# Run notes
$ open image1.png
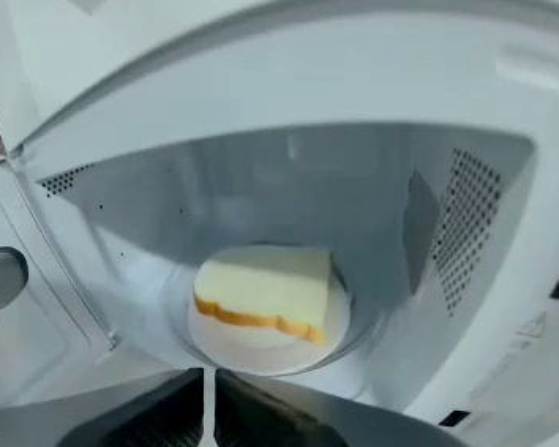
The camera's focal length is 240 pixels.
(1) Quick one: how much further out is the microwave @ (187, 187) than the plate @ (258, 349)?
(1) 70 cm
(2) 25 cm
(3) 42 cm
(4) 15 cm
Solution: 4
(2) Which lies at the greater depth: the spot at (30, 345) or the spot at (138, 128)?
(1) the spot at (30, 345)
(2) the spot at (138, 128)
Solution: 1
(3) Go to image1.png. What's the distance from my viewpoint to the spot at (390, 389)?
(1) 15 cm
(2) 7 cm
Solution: 1
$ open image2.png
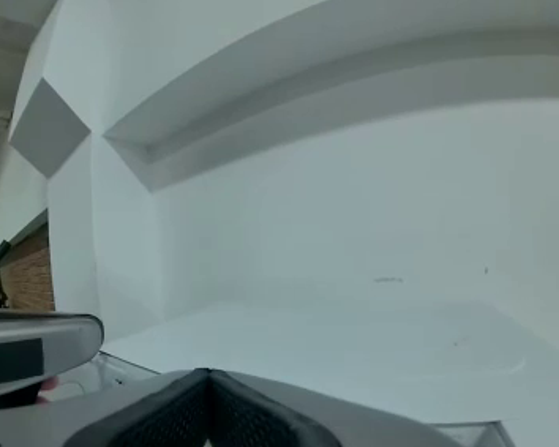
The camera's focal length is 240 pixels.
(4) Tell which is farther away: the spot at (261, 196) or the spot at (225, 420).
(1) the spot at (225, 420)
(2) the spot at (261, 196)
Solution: 2
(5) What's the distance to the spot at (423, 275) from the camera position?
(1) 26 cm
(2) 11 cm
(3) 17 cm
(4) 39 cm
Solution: 4
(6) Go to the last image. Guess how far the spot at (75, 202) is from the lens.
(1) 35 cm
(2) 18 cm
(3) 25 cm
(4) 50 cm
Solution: 4
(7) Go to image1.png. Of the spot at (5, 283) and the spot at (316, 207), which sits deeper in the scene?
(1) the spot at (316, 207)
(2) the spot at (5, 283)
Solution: 1
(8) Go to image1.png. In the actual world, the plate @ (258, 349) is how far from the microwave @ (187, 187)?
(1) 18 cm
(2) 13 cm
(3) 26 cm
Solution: 3
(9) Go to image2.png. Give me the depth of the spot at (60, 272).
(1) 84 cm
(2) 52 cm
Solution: 2
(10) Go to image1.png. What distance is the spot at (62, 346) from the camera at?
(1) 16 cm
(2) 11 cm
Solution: 1
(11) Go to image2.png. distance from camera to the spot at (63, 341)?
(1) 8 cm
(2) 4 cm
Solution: 1
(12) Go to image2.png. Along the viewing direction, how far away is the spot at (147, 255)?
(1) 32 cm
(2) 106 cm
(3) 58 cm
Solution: 3
